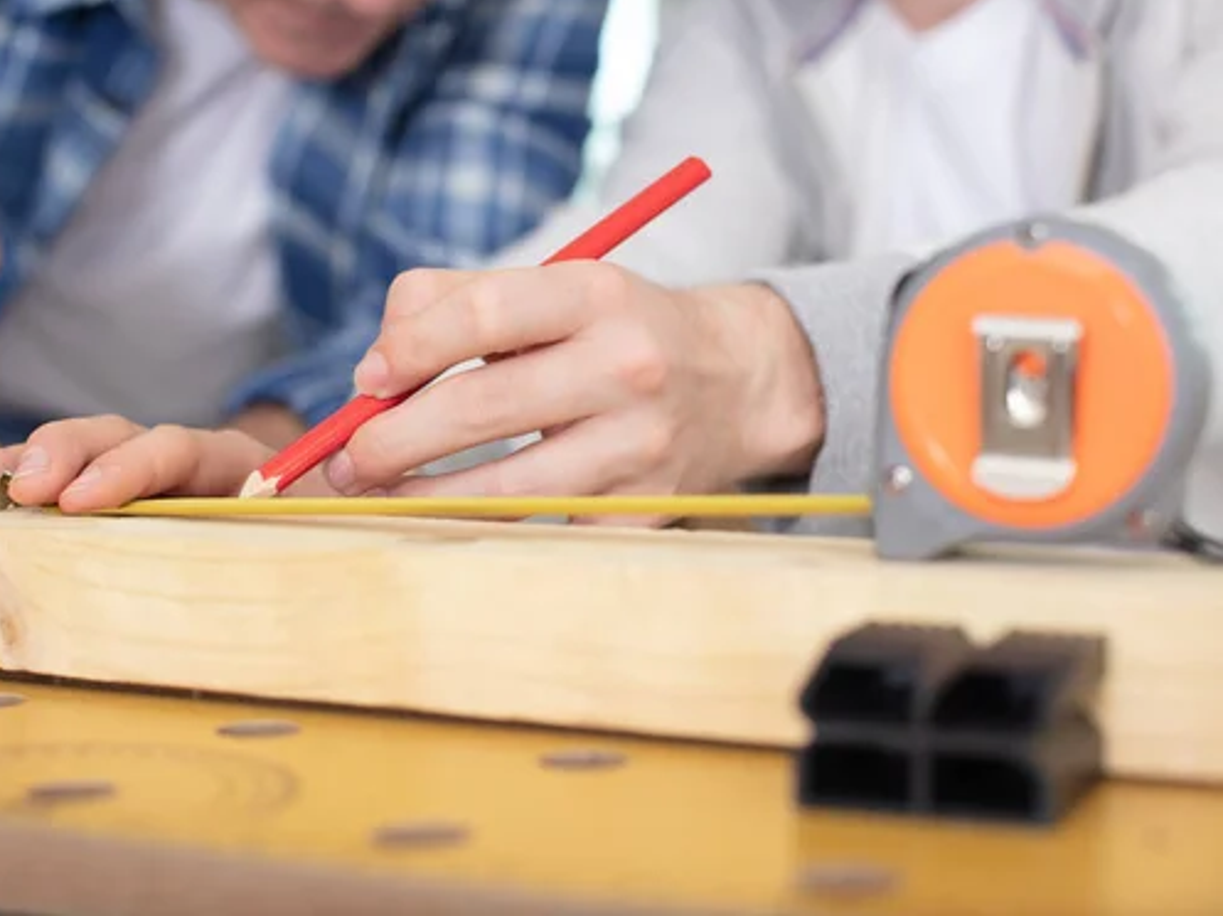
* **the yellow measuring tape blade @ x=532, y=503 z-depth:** 26.4 inches.
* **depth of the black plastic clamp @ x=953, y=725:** 21.5 inches.
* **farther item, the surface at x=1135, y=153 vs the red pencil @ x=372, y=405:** The surface at x=1135, y=153.
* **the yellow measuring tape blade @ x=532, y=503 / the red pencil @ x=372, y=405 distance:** 3.2 inches.
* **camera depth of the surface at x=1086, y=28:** 39.6 inches.
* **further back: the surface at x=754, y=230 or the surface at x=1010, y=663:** The surface at x=754, y=230.
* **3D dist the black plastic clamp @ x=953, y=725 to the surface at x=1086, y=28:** 20.4 inches.
